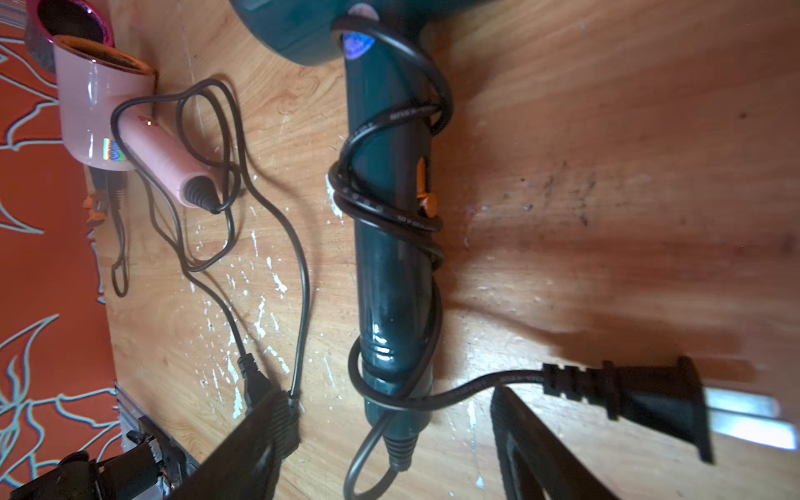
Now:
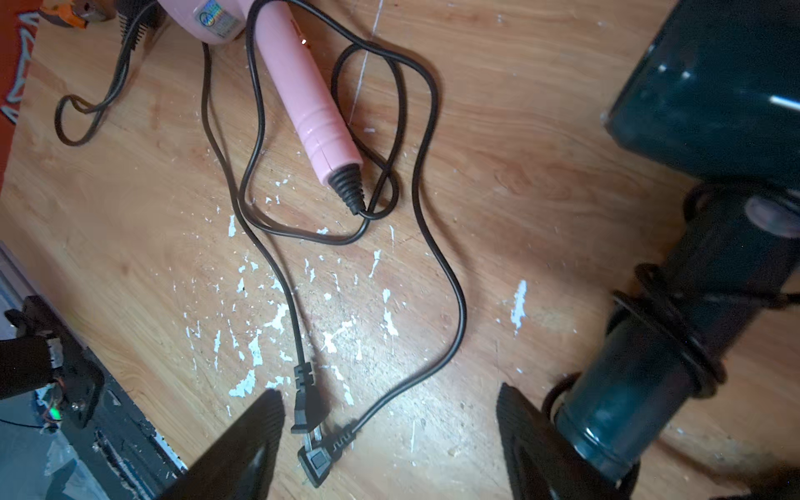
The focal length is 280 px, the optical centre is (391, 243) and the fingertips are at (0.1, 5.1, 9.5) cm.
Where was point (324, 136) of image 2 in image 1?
[169, 171]
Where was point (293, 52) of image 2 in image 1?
[141, 133]
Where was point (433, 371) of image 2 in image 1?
[311, 302]
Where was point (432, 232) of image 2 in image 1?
[263, 188]
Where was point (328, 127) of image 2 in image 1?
[168, 163]
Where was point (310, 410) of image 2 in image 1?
[253, 392]
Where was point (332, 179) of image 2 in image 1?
[186, 197]
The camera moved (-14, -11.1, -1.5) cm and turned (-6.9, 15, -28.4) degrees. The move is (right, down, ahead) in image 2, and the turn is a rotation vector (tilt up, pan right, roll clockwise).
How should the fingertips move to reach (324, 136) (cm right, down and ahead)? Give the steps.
Match in image 1: (169, 171)
Lens distortion: small
With the camera's turn undone = (169, 171) rotated by (6.9, -15, 28.4) degrees = (96, -50)
Parallax in x = 96 - 324 = -228 px
Pixels from centre = 96 - 391 = -295 px
Depth = (focal length * move right - pixels from centre * move ahead) / parallax = (280 * (-14) - (-295) * (-1.5)) / (-228) = (-3920 - 442.5) / (-228) = -4362.5 / (-228) = 19.1 cm
Right of the camera ≈ -4.5 cm
Down from the camera ≈ -6.8 cm
From the fingertips = (right, down, depth) - fingertips = (-4.5, -6.8, 19.1) - (0.1, 5.1, 9.5) = (-4.6, -11.9, 9.6) cm
Between the fingers? no
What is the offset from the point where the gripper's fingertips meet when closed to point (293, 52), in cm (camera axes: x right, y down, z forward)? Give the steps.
Match in image 1: (141, 133)
Lens distortion: small
With the camera's turn undone = (141, 133) rotated by (6.9, -15, 28.4) degrees = (74, -131)
Parallax in x = 74 - 293 = -219 px
Pixels from centre = 74 - 391 = -317 px
Depth = (focal length * move right - pixels from centre * move ahead) / parallax = (280 * (-14) - (-317) * (-1.5)) / (-219) = (-3920 - 475.5) / (-219) = -4395.5 / (-219) = 20.1 cm
Right of the camera ≈ -7.0 cm
Down from the camera ≈ -12.8 cm
From the fingertips = (right, down, depth) - fingertips = (-7.0, -12.8, 20.1) - (0.1, 5.1, 9.5) = (-7.1, -17.9, 10.6) cm
Between the fingers? no
